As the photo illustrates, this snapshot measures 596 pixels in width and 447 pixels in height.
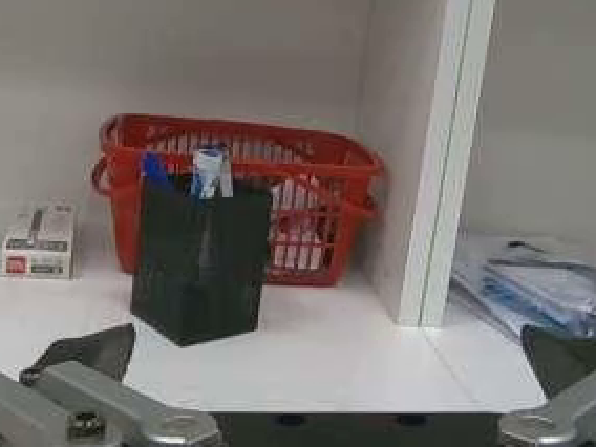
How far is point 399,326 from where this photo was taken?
681mm

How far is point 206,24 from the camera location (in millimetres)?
819

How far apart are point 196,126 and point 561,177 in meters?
0.413

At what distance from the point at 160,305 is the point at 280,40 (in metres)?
0.344

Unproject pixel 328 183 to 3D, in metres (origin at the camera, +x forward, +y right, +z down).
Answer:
(0.709, 0.026, -0.035)

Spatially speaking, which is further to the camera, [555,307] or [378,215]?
[378,215]

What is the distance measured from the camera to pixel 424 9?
2.184 feet

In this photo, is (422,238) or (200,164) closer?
(200,164)

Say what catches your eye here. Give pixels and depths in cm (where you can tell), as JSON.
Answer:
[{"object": "red mesh basket", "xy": [305, 227]}, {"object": "black mesh holder", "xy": [196, 257]}, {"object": "blue pen", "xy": [156, 166], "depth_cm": 61.3}]

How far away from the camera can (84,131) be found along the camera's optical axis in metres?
0.833

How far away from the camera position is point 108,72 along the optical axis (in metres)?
0.819

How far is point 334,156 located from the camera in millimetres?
848

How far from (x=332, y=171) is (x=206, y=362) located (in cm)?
20.5

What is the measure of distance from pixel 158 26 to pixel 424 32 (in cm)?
29.0

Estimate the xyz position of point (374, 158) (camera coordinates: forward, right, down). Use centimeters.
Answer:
(76.2, 7.1, -6.2)

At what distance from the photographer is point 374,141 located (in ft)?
2.591

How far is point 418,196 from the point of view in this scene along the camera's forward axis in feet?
2.147

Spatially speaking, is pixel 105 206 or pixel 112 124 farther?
pixel 105 206
